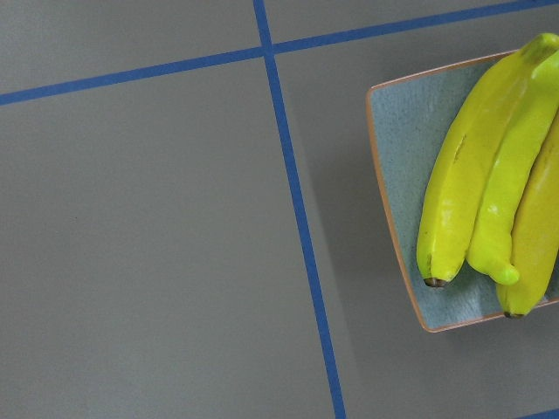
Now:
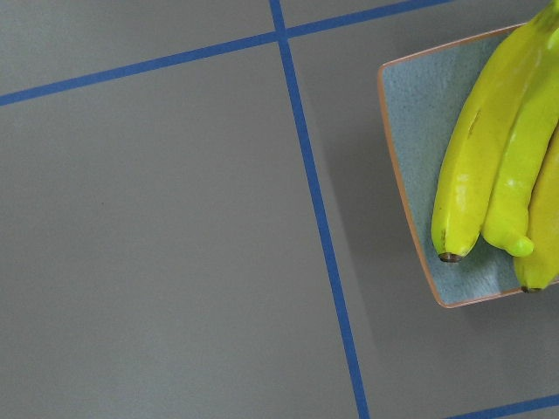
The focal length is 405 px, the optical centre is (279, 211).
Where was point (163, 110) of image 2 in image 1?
[143, 122]
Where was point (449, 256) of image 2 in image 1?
[434, 281]
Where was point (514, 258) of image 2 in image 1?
[498, 284]
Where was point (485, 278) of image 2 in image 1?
[468, 301]
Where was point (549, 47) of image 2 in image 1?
[533, 77]
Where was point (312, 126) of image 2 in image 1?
[297, 143]
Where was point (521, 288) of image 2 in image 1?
[504, 313]
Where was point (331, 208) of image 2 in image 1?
[315, 227]
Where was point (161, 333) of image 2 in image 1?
[136, 355]
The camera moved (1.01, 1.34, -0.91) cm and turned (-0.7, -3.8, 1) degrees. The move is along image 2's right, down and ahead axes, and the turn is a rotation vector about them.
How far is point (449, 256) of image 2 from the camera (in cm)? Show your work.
In image 1: (434, 281)
Lens distortion: small
With the camera's turn undone = (434, 281) rotated by (0.7, 3.8, -1) degrees = (466, 275)
Disparity in y = 275 - 256 = 19 px
Pixels from centre = 275 - 211 = 64 px
Depth = (focal length * move down - pixels from centre * move ahead) / disparity = (405 * 1.34 - 64 * (-0.91)) / 19 = (542.7 - (-58.24)) / 19 = 600.94 / 19 = 31.6 cm
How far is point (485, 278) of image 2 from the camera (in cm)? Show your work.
In image 1: (468, 301)
Lens distortion: small
With the camera's turn undone = (468, 301) rotated by (0.7, 3.8, -1) degrees = (503, 295)
Disparity in x = 503 - 485 = 18 px
Pixels from centre = 503 - 279 = 224 px
Depth = (focal length * move right - pixels from centre * move ahead) / disparity = (405 * 1.01 - 224 * (-0.91)) / 18 = (409.05 - (-203.84)) / 18 = 612.89 / 18 = 34.0 cm
